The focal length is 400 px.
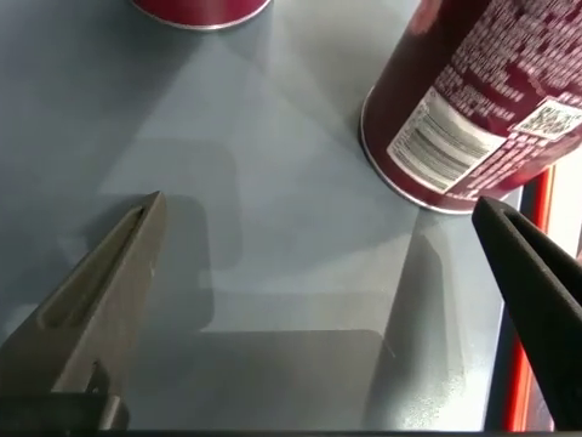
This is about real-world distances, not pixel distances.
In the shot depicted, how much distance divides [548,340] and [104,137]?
5.75 inches

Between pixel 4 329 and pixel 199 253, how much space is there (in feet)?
0.193

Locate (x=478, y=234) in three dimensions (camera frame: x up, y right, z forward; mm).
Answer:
(-5, 58, 123)

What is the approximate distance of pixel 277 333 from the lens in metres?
0.122

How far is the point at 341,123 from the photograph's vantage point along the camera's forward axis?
0.154 metres

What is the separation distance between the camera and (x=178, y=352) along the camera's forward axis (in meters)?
0.116

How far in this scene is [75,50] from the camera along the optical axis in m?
0.154

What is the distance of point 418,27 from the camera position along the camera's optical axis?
0.359 feet

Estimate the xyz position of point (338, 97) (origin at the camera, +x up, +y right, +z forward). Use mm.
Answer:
(48, 19, 159)

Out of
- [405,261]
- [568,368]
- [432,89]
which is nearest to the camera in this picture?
[568,368]

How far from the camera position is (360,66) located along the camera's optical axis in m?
0.166

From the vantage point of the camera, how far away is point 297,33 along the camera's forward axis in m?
0.169

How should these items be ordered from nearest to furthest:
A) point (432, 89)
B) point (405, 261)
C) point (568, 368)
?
point (568, 368) → point (432, 89) → point (405, 261)

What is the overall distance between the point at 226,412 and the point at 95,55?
5.41 inches

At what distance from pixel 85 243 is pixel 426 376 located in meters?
0.115

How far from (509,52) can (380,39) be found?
3.81 inches

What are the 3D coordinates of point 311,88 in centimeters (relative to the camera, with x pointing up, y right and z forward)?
(5.2, 0.8, 15.9)

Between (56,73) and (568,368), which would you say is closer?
(568,368)

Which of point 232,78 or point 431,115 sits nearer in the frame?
point 431,115

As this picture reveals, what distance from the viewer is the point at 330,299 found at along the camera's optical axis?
0.127 m

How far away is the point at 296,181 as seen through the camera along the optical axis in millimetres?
142

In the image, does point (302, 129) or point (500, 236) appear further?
point (302, 129)
